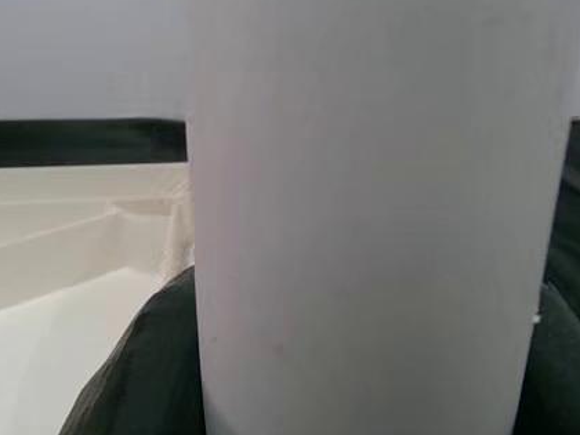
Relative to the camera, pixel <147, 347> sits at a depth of 6.3 centimeters.
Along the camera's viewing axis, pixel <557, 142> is 5.6 centimeters out.
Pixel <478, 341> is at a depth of 5.5 centimeters.
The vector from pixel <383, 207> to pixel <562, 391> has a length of 2.7 centimeters.
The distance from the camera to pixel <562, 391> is 5.6 centimeters.
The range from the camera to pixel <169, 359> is 6.1 centimeters.
